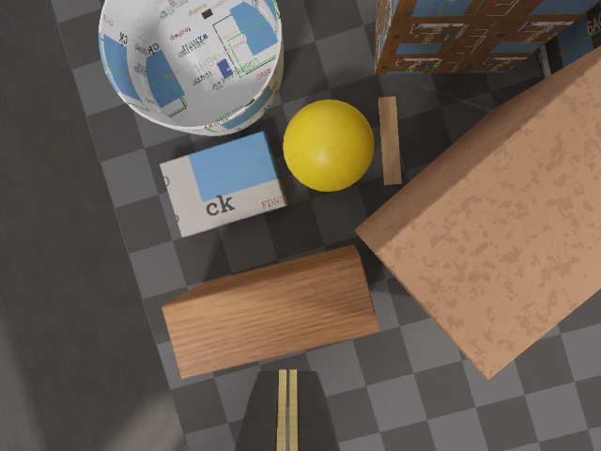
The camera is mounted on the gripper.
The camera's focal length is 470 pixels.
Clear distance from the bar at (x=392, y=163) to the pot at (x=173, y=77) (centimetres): 8
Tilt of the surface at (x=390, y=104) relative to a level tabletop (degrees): 0
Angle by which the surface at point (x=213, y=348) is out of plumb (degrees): 90
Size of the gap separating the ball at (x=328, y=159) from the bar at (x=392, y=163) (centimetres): 2
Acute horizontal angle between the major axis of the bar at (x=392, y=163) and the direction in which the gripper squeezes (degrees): 85
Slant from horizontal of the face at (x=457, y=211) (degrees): 0
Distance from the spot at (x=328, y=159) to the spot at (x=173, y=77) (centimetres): 16
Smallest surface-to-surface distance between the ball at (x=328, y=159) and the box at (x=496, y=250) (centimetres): 3
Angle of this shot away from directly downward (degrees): 4
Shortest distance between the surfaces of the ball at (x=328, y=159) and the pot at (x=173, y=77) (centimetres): 2
